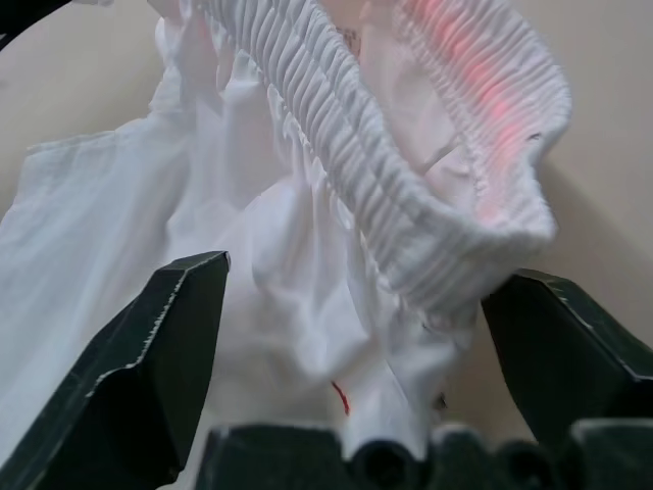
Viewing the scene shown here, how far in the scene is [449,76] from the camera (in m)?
0.106

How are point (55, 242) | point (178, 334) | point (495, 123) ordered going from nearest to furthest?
point (178, 334) → point (495, 123) → point (55, 242)

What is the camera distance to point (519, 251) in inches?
2.82

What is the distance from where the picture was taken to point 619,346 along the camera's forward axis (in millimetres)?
61

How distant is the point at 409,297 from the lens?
7.5cm

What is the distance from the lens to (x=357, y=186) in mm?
79

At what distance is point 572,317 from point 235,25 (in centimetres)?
12.1

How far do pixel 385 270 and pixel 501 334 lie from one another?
25 millimetres

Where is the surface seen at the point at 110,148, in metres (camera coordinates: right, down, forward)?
(-0.114, -0.052, 0.215)

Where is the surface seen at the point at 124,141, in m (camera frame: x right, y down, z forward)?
(-0.105, -0.055, 0.213)

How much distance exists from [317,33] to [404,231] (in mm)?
55

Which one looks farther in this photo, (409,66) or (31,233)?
(31,233)

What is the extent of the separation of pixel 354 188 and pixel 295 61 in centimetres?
4.4

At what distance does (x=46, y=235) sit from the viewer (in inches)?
7.79

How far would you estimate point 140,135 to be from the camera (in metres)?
0.207

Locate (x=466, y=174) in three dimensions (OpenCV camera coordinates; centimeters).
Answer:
(3.6, -1.7, 9.9)

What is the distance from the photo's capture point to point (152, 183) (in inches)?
7.27

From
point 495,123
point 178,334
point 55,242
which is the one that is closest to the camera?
point 178,334

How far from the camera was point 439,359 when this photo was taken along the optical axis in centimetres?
7.8

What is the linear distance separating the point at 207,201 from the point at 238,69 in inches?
2.01

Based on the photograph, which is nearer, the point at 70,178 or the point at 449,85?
the point at 449,85

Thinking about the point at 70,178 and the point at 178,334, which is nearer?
the point at 178,334

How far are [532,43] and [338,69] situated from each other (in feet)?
0.137
